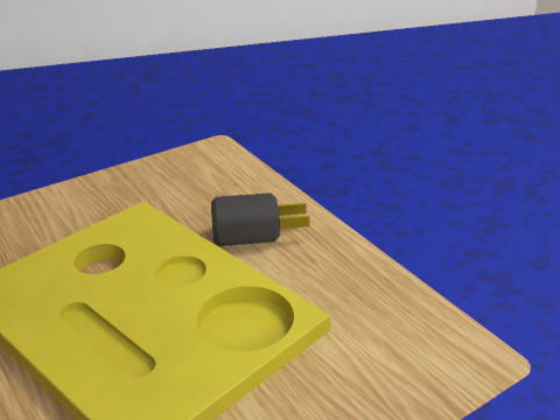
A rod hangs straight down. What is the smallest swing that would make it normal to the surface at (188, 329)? About 0 deg.
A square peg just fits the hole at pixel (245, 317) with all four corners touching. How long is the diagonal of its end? About 44 millimetres.
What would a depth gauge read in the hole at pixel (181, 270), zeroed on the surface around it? About 4 millimetres.
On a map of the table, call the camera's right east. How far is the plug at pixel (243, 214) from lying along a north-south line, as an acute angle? About 85 deg.
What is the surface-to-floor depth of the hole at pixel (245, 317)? About 8 millimetres.
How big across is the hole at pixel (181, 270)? About 24 millimetres.
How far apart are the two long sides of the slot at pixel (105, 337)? About 13 millimetres.
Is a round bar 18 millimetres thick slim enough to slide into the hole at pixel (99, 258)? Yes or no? Yes.
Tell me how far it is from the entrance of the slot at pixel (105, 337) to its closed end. About 3 millimetres.
